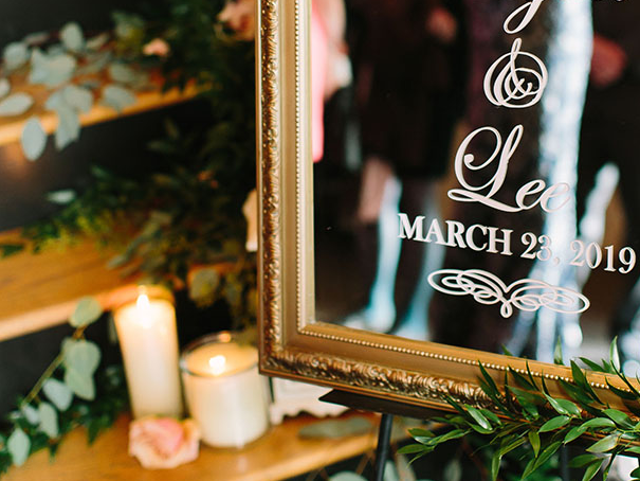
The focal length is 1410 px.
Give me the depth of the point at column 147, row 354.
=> 163 centimetres
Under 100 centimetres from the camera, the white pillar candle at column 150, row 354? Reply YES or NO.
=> NO
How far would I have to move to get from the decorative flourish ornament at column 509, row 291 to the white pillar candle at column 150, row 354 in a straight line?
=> 55 centimetres
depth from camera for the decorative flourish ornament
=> 126 centimetres
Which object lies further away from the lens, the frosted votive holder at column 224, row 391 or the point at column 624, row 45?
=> The frosted votive holder at column 224, row 391
